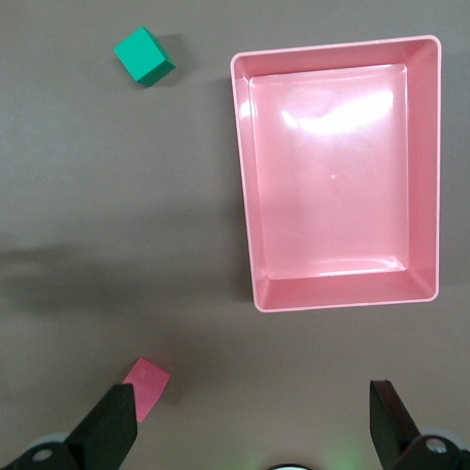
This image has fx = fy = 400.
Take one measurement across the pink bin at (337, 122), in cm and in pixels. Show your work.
Real size: about 32.3 cm
Edge pixels: (334, 45), (358, 305)
Apparent size = sqrt((358 - 334)^2 + (305 - 45)^2) = 261 px
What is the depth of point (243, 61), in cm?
47.2
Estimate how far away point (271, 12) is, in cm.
53.0
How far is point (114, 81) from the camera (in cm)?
55.8
